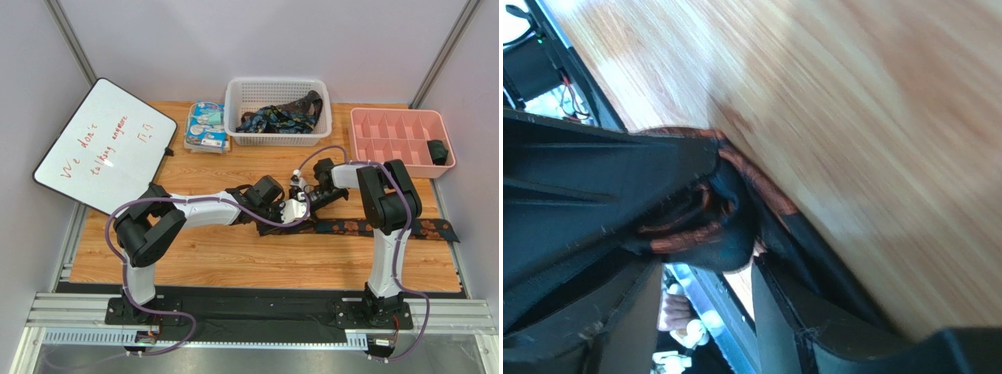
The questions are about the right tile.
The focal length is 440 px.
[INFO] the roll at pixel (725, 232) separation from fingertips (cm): 2
